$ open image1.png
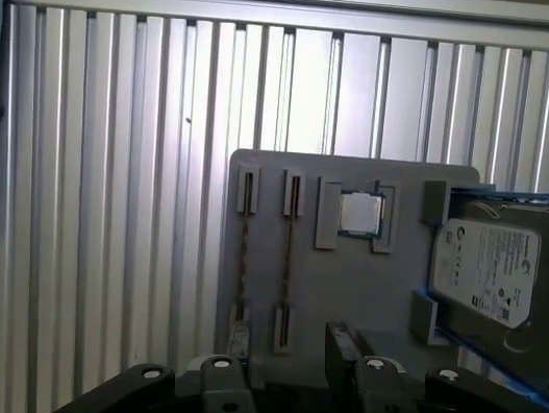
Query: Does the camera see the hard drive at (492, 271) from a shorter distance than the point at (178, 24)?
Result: yes
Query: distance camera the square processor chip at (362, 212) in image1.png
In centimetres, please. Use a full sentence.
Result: The square processor chip at (362, 212) in image1.png sits 33.3 cm from the camera.
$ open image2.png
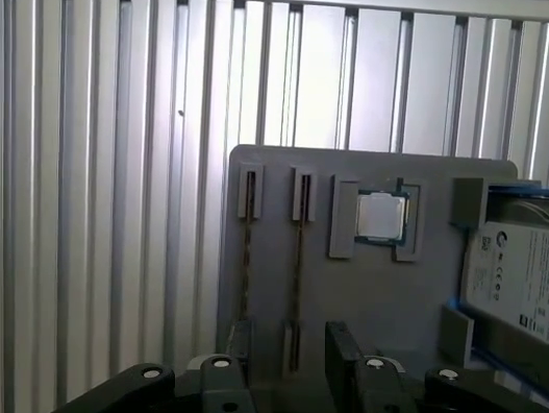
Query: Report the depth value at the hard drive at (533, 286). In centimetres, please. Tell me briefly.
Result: The hard drive at (533, 286) sits 22.6 cm from the camera.
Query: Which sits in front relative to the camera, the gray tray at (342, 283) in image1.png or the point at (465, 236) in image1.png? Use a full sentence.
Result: Comparing the gray tray at (342, 283) in image1.png and the point at (465, 236) in image1.png, the smaller distance from the camera belongs to the point at (465, 236) in image1.png.
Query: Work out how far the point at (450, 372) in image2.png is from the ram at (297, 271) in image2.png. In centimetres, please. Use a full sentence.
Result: The estimated distance from the ram at (297, 271) in image2.png to the point at (450, 372) in image2.png is 18.4 cm.
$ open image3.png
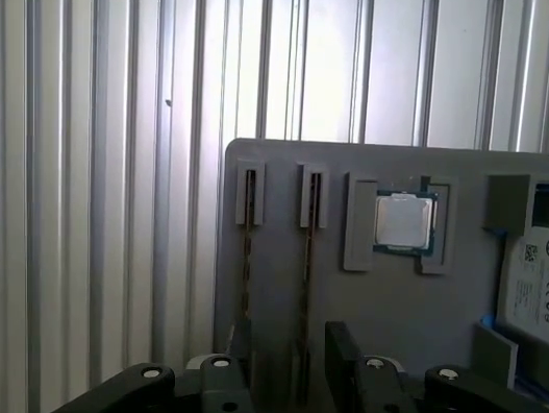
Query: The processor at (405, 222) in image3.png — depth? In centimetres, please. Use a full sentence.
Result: The z-distance from the camera to the processor at (405, 222) in image3.png is 24.4 cm.
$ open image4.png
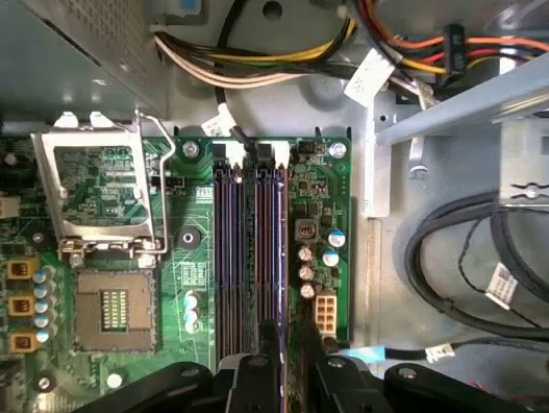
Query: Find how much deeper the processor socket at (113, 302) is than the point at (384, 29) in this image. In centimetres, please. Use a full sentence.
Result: The processor socket at (113, 302) sits deeper in the scene than the point at (384, 29), by 3.1 cm.
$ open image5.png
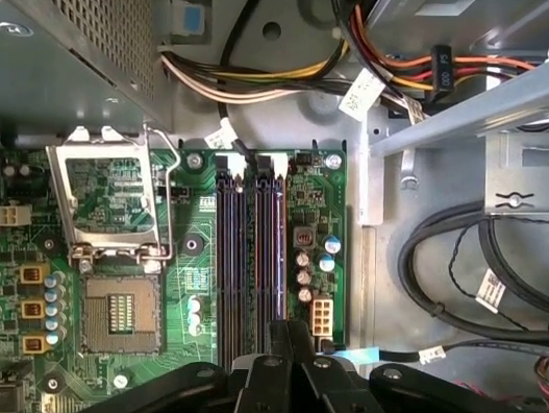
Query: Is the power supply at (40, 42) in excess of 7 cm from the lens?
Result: yes
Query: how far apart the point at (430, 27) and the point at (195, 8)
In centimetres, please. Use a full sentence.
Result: The distance of the point at (430, 27) from the point at (195, 8) is about 12.0 cm.
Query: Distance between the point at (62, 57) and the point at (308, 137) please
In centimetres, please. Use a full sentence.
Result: The Euclidean distance from the point at (62, 57) to the point at (308, 137) measures 14.4 cm.
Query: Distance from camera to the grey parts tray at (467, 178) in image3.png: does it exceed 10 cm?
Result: yes
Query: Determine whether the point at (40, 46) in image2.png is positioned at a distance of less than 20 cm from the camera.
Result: no
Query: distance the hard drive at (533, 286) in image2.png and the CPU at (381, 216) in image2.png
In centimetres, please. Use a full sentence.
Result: The actual distance between the hard drive at (533, 286) in image2.png and the CPU at (381, 216) in image2.png is close to 9.8 cm.
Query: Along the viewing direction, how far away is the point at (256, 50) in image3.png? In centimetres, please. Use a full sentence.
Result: Along the camera's viewing axis, the point at (256, 50) in image3.png is 25.1 cm out.
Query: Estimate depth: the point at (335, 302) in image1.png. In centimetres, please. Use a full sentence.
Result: The point at (335, 302) in image1.png is at a depth of 34.4 cm.
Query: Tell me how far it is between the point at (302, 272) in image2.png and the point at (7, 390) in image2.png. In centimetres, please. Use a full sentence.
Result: Measured point to point, the point at (302, 272) in image2.png and the point at (7, 390) in image2.png are 24.3 cm apart.
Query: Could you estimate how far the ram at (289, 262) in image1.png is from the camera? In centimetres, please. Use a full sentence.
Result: From the lens, the ram at (289, 262) in image1.png is about 33.6 cm away.
